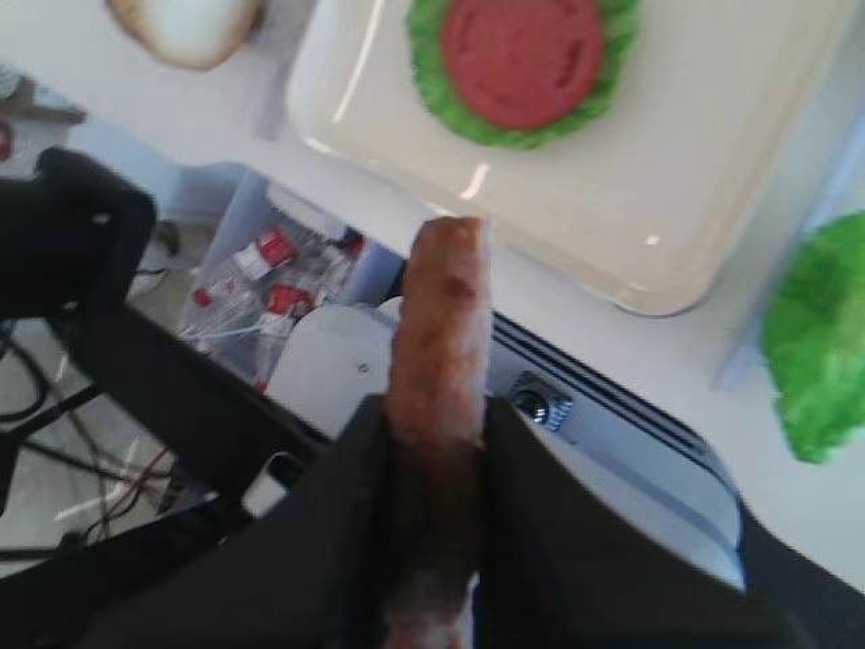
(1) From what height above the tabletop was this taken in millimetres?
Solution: Approximately 348 millimeters
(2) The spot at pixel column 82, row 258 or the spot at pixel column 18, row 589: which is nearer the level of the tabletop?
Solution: The spot at pixel column 82, row 258
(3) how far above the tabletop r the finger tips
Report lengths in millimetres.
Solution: Approximately 238 millimeters
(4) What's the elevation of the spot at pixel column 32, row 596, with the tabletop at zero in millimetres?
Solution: Approximately 122 millimeters
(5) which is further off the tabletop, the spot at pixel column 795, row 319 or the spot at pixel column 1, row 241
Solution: The spot at pixel column 1, row 241
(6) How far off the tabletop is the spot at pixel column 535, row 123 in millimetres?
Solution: Approximately 30 millimeters
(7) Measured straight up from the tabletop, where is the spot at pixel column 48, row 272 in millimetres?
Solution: Approximately 43 millimeters
